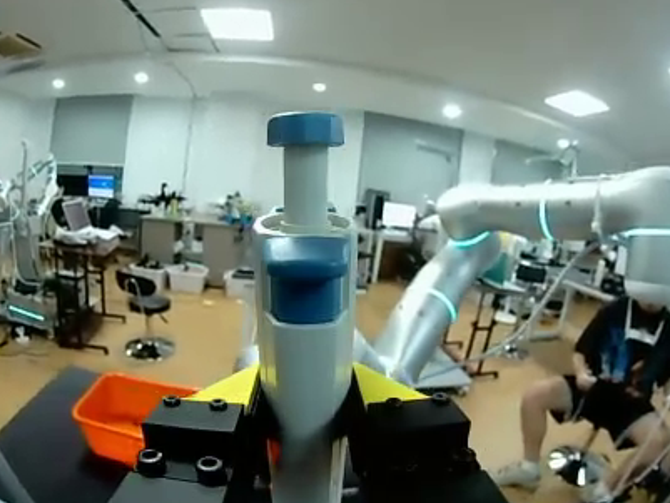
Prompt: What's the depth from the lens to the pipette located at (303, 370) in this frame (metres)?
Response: 0.087

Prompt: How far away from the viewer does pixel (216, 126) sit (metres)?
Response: 4.762

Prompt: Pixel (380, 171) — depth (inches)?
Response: 212.5

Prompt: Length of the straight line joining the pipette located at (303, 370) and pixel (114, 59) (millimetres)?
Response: 4373

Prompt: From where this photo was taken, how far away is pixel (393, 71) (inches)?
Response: 138.5

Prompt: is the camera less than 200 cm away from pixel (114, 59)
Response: no

